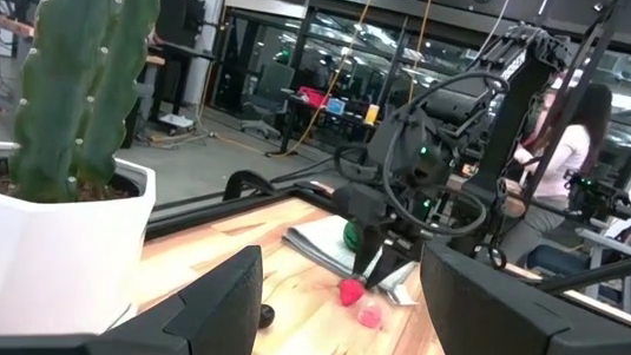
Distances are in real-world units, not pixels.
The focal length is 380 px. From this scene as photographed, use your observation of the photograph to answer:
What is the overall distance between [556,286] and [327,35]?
4.505 meters

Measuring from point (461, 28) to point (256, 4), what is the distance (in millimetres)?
2507

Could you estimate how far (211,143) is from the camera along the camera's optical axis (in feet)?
14.636

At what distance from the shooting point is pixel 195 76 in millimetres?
4515

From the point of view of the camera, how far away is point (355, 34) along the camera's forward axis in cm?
464.8

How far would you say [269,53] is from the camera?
194.70 inches

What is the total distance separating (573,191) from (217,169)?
2.781 metres

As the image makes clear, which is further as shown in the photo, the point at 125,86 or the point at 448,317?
the point at 125,86

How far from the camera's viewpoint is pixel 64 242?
8.85 inches

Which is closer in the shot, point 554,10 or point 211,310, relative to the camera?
point 211,310

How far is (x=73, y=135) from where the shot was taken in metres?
0.238

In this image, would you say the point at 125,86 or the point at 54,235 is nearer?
the point at 54,235

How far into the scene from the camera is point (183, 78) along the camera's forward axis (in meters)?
4.330

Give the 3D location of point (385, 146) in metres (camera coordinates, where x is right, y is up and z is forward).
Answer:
(0.080, 0.035, 0.447)

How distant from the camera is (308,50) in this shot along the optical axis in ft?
15.820

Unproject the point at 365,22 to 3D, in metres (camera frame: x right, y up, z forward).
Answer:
(0.581, 1.822, 4.600)

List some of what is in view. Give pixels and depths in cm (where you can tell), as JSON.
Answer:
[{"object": "person", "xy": [567, 155], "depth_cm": 192.5}, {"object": "green ball", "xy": [350, 232]}]

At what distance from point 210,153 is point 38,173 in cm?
389.8
